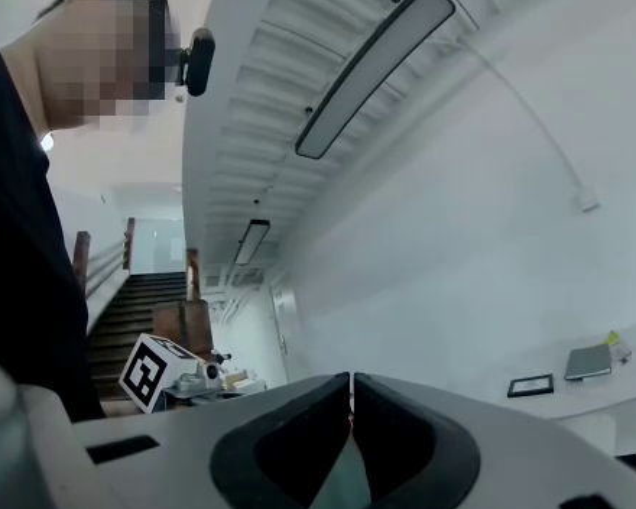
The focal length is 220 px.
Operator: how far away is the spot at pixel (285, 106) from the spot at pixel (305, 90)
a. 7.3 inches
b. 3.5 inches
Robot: a
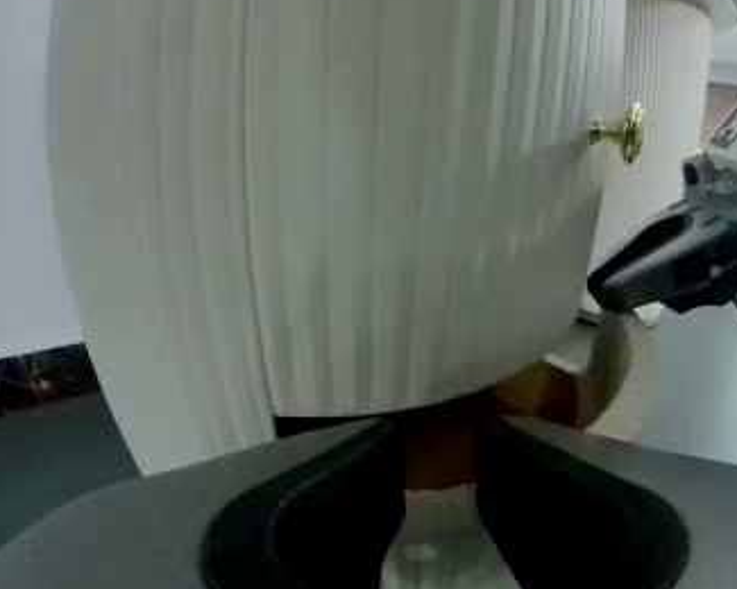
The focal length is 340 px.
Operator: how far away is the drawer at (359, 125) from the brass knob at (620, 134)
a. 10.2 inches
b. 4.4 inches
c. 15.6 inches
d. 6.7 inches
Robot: b
